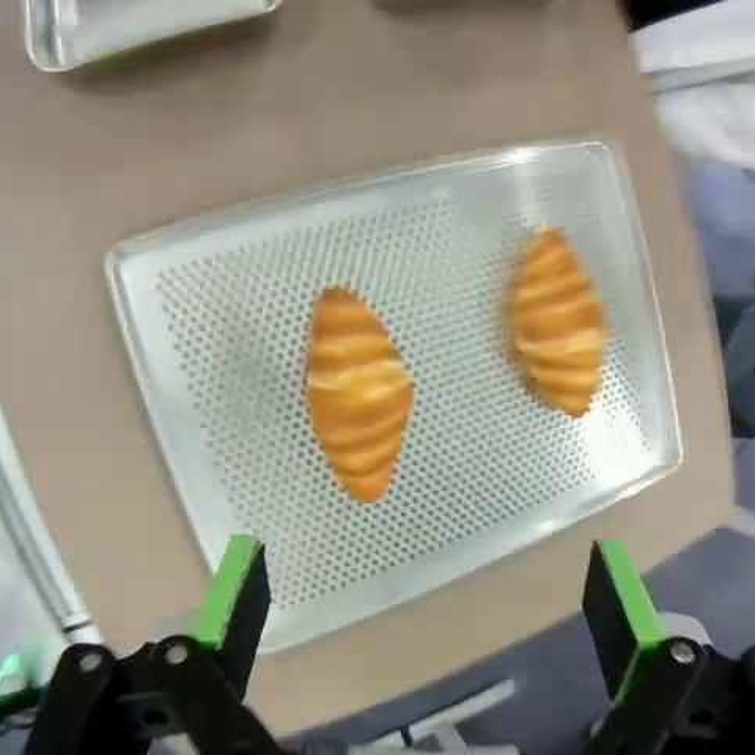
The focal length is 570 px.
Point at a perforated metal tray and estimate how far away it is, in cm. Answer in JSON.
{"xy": [214, 291], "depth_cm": 36.2}
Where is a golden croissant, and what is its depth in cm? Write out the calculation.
Location: (357, 378)
Edges: (360, 301), (360, 500)
Size in the image = 500 - 301 = 199 px
Actual size ≈ 13.5 cm
Depth = focal length · actual size / size in the image = 570 · 13.5 / 199 = 38.7 cm
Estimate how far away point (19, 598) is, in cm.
42.2
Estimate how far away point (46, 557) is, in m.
0.456
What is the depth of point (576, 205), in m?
0.447
